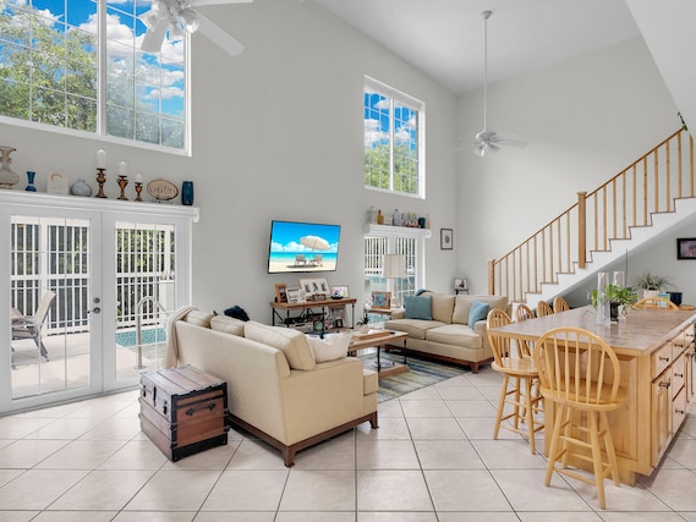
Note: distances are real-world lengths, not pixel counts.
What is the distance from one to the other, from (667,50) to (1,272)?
201 inches

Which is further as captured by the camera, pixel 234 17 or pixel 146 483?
pixel 234 17

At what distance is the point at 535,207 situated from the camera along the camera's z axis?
806 cm

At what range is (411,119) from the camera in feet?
27.1

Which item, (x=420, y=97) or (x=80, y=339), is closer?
(x=80, y=339)

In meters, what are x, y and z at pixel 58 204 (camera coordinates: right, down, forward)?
(-2.77, -0.54, 3.96)

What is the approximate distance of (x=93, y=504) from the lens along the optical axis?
246 cm

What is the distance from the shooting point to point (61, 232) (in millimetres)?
4087

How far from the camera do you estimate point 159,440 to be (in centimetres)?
316

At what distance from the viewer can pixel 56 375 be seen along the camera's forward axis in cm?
411

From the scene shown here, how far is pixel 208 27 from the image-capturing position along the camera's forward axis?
3437 mm

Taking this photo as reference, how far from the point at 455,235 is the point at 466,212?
55 centimetres

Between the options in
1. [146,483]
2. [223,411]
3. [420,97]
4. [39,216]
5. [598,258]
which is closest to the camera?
[146,483]

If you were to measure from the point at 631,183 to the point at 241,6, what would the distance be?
6615 mm

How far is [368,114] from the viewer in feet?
24.4

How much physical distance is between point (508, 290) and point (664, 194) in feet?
9.52

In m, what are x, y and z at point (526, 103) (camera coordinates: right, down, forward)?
(3.53, -3.12, 8.16)

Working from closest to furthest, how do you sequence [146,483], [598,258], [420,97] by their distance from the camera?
[146,483]
[598,258]
[420,97]

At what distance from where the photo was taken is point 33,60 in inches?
158

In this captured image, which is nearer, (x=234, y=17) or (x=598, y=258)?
(x=234, y=17)

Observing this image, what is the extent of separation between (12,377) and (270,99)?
4321 mm

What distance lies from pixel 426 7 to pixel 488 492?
6.23 m

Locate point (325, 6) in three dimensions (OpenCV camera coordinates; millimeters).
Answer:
(-336, -3893, 6330)
